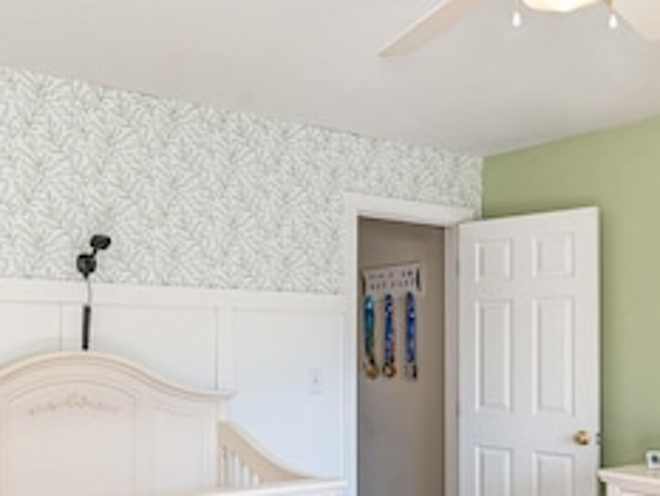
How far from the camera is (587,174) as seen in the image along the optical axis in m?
4.53

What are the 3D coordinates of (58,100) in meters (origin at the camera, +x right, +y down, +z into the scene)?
(-1.08, -0.57, 3.48)

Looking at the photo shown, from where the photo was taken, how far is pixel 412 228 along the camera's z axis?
5421 millimetres

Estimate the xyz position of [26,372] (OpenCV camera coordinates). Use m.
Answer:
(-1.13, 0.46, 3.18)

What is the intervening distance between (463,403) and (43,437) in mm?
2303

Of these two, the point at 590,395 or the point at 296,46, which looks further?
the point at 590,395

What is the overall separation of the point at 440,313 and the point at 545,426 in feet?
3.64

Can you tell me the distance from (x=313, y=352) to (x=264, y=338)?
29 centimetres

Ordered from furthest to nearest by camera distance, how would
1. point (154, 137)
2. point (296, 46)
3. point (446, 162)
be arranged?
point (446, 162)
point (154, 137)
point (296, 46)

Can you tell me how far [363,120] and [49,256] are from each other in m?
1.61

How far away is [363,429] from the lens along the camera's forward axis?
5626mm

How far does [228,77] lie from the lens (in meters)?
3.54

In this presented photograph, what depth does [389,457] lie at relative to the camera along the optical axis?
5459 mm

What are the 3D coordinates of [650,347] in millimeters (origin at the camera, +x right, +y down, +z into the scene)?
(1447, 470, 4226)

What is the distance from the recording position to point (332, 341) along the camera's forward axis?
4.31 meters

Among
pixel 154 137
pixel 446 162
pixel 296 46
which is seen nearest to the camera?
pixel 296 46

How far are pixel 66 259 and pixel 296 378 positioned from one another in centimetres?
128

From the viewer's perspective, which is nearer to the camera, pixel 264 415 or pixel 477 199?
pixel 264 415

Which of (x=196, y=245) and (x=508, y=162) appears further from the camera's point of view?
(x=508, y=162)

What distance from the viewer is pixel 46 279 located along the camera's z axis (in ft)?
11.1

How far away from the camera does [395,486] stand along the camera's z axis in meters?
5.39

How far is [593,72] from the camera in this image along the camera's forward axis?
11.8 feet

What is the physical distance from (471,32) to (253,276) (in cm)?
152
